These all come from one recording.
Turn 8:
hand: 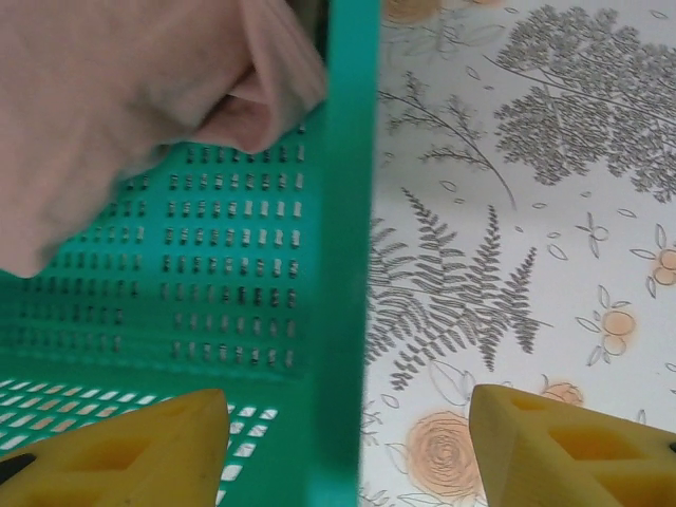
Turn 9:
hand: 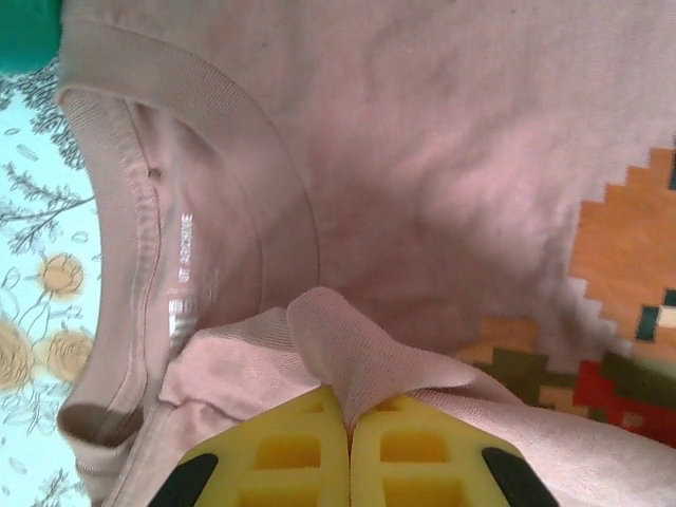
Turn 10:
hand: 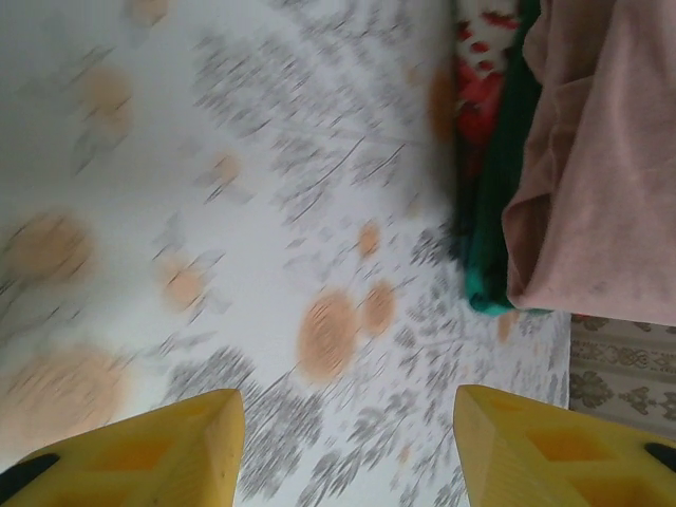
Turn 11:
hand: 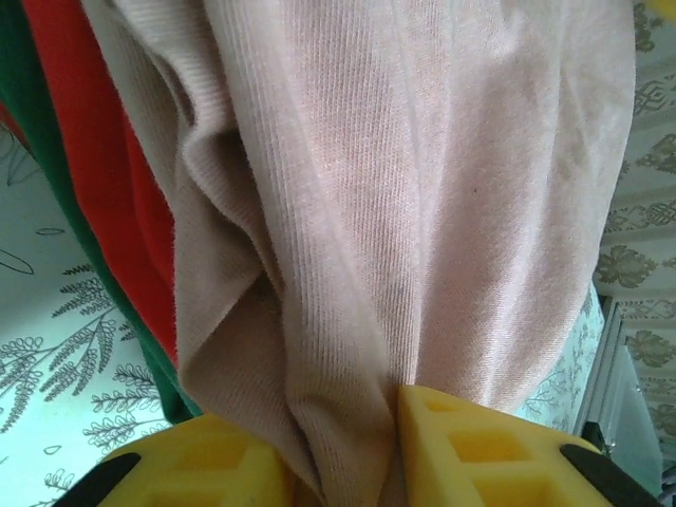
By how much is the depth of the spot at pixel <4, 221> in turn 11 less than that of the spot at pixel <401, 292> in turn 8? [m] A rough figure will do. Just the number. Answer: 0.08
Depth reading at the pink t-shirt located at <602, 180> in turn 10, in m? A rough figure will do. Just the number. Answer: 0.19
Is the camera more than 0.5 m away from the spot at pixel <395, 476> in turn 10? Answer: No
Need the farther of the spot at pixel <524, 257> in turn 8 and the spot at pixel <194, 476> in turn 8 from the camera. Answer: spot at pixel <524, 257> in turn 8
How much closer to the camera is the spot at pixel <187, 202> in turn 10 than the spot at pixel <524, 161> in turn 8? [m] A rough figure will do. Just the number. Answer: 0.07
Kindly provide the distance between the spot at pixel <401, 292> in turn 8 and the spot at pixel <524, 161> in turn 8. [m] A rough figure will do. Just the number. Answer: 0.09
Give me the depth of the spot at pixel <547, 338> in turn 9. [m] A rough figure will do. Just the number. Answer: 0.16
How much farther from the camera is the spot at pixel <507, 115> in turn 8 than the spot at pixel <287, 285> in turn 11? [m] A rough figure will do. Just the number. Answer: 0.14
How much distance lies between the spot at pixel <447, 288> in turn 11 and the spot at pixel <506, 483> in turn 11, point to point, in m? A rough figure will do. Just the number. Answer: 0.08
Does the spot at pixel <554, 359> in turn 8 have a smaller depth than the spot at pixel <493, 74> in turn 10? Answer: Yes
